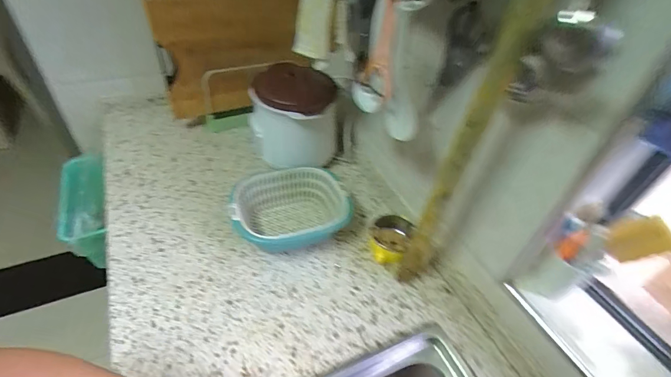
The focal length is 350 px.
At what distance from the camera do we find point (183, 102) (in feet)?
3.167

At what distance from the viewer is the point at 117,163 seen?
866 millimetres

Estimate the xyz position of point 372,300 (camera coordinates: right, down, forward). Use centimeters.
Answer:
(7.0, 20.9, 65.7)

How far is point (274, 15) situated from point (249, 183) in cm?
40.1

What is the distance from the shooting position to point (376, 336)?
0.608m

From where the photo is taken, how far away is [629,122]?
0.370 meters

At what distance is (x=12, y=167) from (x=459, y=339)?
2275 mm

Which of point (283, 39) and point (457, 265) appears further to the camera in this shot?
point (283, 39)

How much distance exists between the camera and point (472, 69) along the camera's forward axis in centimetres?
52.5

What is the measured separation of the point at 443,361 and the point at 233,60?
824mm

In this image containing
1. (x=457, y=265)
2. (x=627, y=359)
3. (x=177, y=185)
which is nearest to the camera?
(x=627, y=359)

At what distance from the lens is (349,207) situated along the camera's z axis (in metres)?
0.715

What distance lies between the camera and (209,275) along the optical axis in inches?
26.15

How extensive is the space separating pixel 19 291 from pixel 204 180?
120.1 cm

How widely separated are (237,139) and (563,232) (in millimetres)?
777

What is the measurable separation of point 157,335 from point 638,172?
0.743 m

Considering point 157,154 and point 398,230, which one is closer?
point 398,230

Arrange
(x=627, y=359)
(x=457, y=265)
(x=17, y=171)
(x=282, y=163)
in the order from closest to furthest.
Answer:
(x=627, y=359), (x=457, y=265), (x=282, y=163), (x=17, y=171)

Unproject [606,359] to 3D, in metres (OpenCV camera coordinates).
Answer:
(0.399, 0.252, 0.520)

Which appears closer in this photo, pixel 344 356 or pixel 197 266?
pixel 344 356

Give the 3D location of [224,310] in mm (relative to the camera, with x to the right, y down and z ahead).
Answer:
(-194, 213, 617)

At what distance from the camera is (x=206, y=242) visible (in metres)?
0.722

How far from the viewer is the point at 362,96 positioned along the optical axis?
594 millimetres
